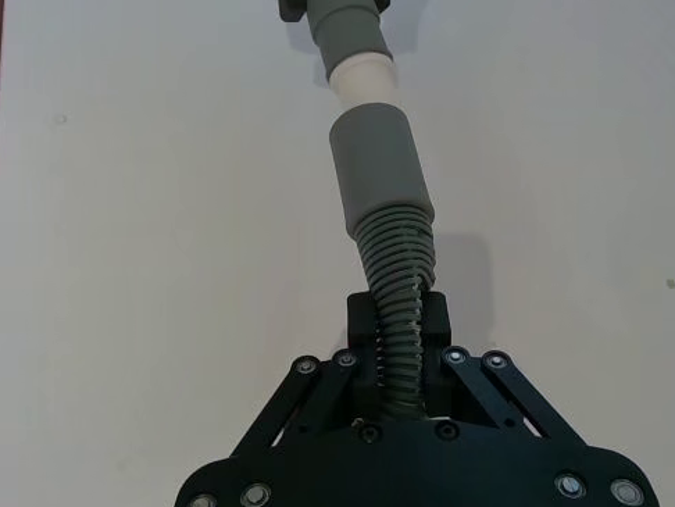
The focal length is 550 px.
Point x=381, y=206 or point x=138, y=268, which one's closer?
point x=381, y=206
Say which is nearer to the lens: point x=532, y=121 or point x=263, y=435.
point x=263, y=435
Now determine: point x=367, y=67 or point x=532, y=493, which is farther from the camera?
point x=367, y=67
